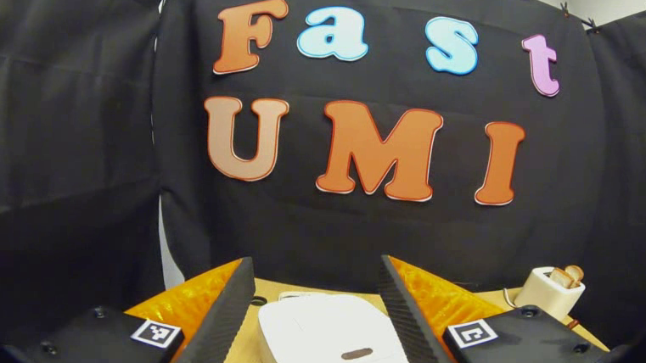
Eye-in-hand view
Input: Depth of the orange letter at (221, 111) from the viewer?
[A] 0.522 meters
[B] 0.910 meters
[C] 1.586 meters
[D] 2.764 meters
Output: B
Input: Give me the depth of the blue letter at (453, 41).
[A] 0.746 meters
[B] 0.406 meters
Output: A
